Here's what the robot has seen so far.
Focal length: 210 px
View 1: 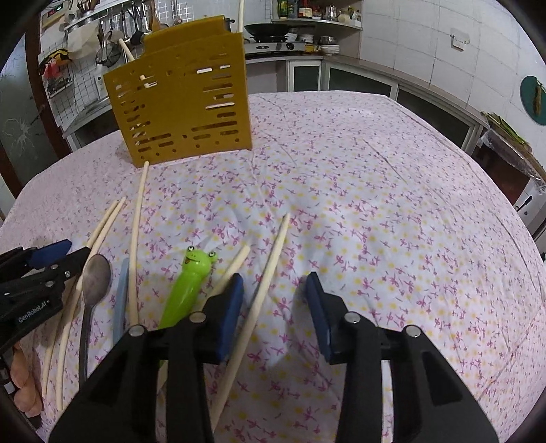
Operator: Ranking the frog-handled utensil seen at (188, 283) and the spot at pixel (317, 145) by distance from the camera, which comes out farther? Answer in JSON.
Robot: {"answer": "spot at pixel (317, 145)"}
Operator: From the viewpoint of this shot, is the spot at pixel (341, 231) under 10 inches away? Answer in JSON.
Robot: {"answer": true}
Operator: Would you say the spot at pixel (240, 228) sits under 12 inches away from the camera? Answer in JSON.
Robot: {"answer": true}
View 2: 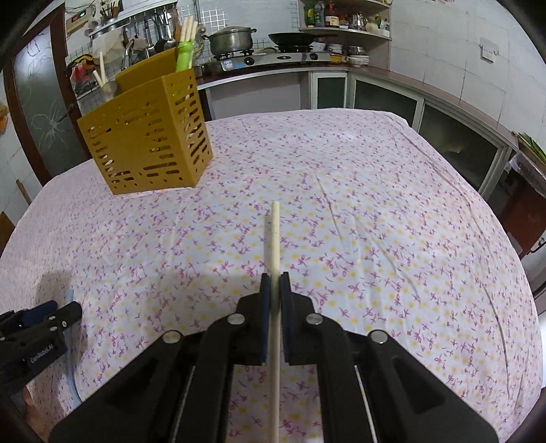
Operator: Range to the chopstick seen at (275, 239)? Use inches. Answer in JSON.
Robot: {"answer_in": 6.0}
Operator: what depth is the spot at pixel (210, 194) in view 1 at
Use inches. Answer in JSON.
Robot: {"answer_in": 6.9}
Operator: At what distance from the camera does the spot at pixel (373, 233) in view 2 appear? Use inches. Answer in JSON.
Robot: {"answer_in": 6.2}
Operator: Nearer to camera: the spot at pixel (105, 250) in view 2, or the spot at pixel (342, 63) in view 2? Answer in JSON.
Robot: {"answer": "spot at pixel (105, 250) in view 2"}
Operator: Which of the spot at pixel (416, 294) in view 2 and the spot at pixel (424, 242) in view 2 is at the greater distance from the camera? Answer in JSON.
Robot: {"answer": "spot at pixel (424, 242) in view 2"}
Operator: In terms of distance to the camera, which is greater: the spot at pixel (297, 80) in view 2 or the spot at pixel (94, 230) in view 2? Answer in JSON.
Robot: {"answer": "spot at pixel (297, 80) in view 2"}
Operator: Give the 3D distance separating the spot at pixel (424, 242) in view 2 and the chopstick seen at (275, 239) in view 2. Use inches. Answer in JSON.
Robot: {"answer_in": 5.0}
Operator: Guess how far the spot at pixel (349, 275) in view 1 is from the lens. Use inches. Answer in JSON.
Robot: {"answer_in": 4.8}
